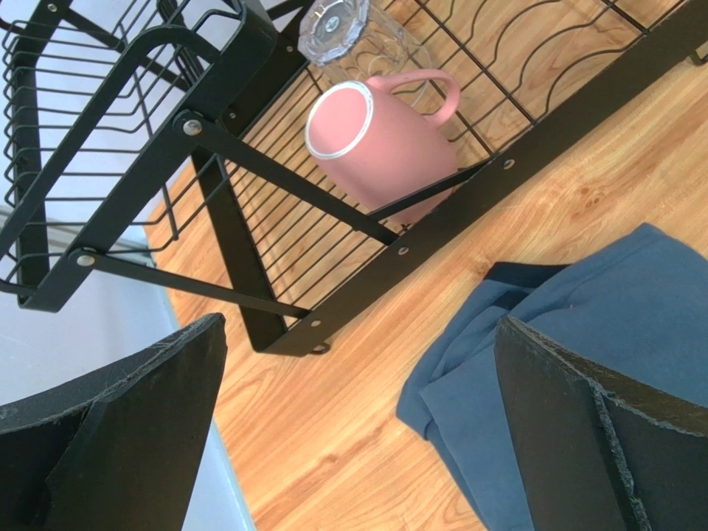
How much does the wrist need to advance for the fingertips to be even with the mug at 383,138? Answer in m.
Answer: 0.190 meters
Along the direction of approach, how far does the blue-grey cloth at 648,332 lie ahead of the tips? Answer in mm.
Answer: 65 millimeters
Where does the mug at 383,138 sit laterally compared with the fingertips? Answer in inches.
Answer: 0.5 inches right
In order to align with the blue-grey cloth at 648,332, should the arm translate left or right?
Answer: right
